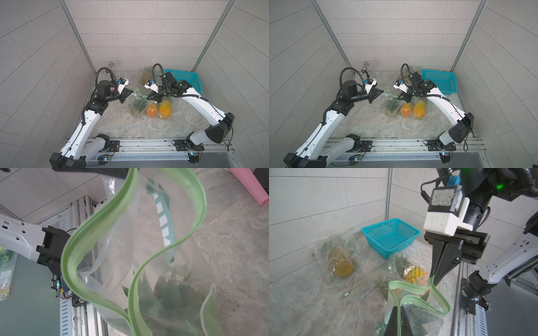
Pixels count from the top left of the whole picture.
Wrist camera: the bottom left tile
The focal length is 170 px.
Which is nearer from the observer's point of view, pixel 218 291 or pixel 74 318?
pixel 218 291

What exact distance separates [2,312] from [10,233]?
0.38 m

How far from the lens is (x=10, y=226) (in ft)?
1.22

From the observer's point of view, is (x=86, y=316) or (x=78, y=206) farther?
(x=78, y=206)

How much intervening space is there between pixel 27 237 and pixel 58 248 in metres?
0.06

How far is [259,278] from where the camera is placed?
1.062 feet

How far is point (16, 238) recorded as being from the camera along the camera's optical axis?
37.3 cm

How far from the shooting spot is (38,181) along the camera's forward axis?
659mm

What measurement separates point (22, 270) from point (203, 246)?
642 millimetres

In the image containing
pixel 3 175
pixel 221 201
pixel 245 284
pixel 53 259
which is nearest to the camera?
pixel 245 284

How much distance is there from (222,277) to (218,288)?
25 millimetres

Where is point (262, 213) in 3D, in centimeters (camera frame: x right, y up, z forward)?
(30.9, 8.3, 39.0)

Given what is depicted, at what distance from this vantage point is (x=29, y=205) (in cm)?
71.8

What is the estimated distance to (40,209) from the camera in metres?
0.74

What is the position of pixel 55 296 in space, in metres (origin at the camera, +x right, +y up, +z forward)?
(-0.233, -0.129, 0.503)

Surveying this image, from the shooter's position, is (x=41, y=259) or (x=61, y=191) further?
(x=61, y=191)

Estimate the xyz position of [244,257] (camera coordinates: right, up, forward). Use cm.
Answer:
(25.0, -1.2, 35.8)

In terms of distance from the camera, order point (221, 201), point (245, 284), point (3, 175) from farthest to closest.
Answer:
point (3, 175) > point (221, 201) > point (245, 284)

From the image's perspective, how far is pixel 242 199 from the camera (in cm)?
43.1

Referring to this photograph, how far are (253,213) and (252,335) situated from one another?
274 mm

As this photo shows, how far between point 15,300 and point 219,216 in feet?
2.29

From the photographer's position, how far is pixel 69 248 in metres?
0.11

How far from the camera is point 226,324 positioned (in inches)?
11.98
